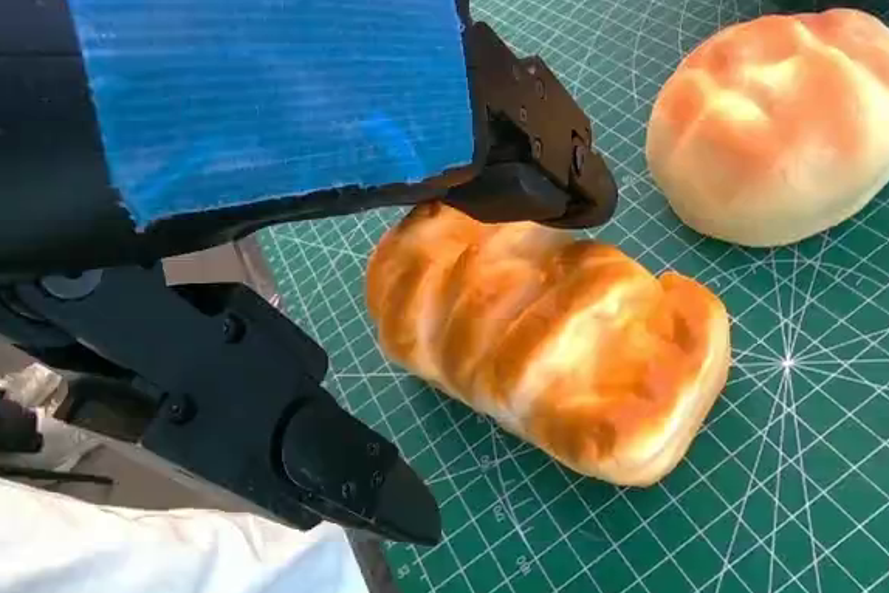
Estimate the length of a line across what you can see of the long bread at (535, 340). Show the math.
Physical size ≈ 5.1 cm
Endpoints: (492, 417), (592, 242)
Apparent size = √((592 − 492)² + (417 − 242)²) = 202 px
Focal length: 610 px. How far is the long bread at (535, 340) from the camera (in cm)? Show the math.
Depth = focal length × physical size / apparent size = 610 × 5.1 / 202 = 15.4 cm
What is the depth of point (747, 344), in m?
0.176
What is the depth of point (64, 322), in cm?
6.5
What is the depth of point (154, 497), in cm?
117.0
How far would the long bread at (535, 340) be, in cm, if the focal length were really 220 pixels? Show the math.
Depth = focal length × physical size / apparent size = 220 × 5.1 / 202 = 5.6 cm
